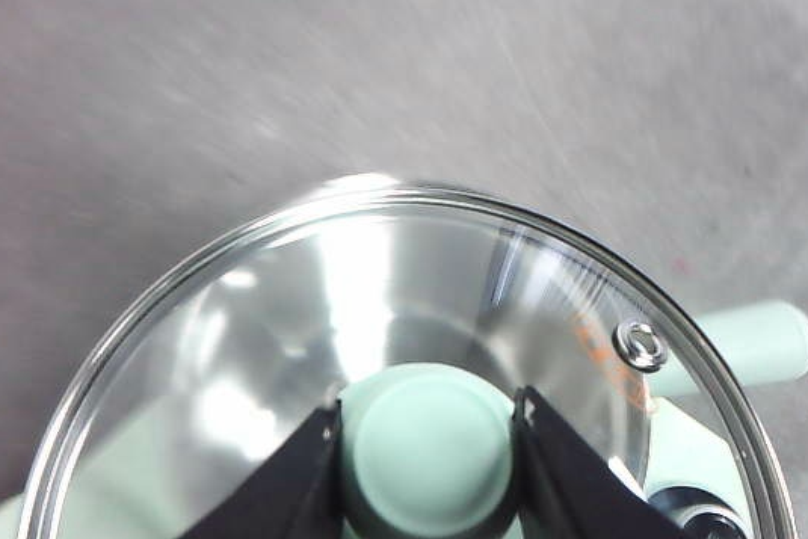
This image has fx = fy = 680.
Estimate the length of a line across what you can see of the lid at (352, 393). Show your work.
True size ≈ 15.0 cm
Edges: (63, 400), (736, 386)
Size in the image = √((736 - 63)² + (400 - 386)²) = 673 px
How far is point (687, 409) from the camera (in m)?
0.159
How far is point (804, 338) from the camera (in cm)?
26.3
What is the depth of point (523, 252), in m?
0.177
